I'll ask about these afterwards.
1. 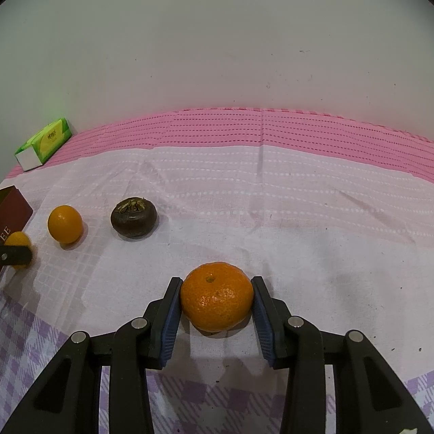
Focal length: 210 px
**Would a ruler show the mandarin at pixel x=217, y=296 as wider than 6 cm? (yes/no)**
No

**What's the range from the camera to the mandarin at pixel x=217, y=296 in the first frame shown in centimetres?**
9.3 cm

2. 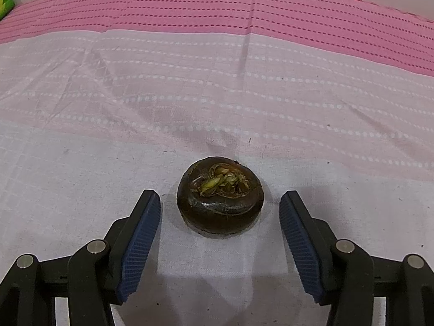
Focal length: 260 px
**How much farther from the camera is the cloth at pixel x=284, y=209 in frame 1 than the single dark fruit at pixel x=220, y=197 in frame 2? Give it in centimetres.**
5.9 cm

